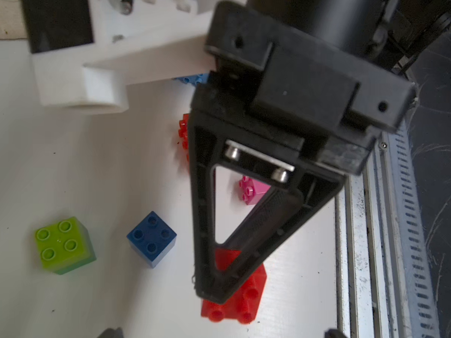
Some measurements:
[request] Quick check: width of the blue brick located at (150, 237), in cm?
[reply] Roughly 3.4cm
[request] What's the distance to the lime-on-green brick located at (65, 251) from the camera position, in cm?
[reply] Roughly 20.3cm
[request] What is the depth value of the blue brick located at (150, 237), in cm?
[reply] Roughly 22.3cm
